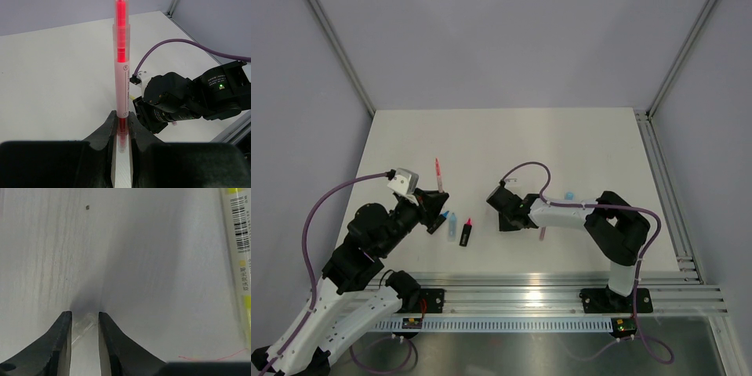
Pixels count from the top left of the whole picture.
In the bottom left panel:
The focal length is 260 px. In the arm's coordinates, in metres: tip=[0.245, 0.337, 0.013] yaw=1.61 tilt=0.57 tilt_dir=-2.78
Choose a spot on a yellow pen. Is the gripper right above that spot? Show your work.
Yellow pen: at (235, 221)
Going straight down, the gripper lands at: (85, 316)
Offset right in the picture ≈ 0.070 m
Offset up in the picture ≈ 0.055 m
Picture right, in the arm's axes = (cos(yaw), sin(yaw)) = (cos(1.61), sin(1.61)) = (-0.039, 0.999)
Picture up, in the arm's axes = (-sin(yaw), cos(yaw)) = (-0.999, -0.039)
Move = offset right × picture right + offset up × picture up = 0.070 × (-0.039, 0.999) + 0.055 × (-0.999, -0.039) = (-0.058, 0.068) m
Goal = tip + move = (0.245, 0.337) + (-0.058, 0.068) = (0.187, 0.405) m
Distance to move = √((-0.058)² + 0.068²) = 0.089 m
Lined up (within 0.02 m)? 0.089 ≥ 0.02, so no
